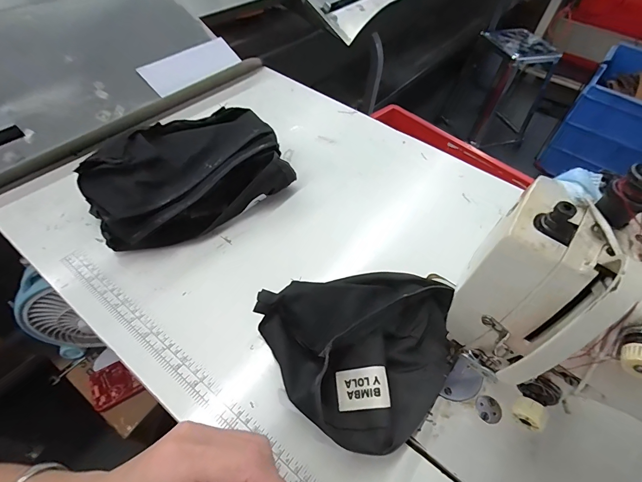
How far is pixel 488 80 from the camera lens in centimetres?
198.6

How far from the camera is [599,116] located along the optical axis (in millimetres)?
1593

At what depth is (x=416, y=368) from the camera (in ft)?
1.111

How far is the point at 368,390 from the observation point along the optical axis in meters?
0.306

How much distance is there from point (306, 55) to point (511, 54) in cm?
95.6

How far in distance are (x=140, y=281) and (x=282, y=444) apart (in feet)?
0.770

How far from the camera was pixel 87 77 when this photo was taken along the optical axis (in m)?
0.697

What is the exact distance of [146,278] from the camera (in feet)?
1.281

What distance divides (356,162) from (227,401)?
39.4 cm

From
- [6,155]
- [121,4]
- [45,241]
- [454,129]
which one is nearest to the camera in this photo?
[45,241]

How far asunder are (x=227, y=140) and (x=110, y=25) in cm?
70.3

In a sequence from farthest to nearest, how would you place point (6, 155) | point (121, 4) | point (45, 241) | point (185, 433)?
point (121, 4) > point (6, 155) > point (45, 241) > point (185, 433)

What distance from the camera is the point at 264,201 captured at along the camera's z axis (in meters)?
0.464

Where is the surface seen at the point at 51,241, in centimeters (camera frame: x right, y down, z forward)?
(-32.7, 0.1, 41.4)

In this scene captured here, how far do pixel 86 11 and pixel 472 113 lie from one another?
1.981 meters

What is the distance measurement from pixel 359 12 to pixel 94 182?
41.38 inches

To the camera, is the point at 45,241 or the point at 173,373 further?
the point at 45,241

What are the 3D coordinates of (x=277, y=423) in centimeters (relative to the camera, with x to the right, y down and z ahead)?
(-3.9, 16.3, 30.6)

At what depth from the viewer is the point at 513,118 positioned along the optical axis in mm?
2221

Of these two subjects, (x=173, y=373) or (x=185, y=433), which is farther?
(x=173, y=373)

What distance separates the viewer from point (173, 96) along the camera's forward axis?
0.586 metres

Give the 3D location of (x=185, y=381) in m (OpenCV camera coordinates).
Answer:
(-0.128, 0.133, 0.323)

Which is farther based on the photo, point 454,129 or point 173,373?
point 454,129
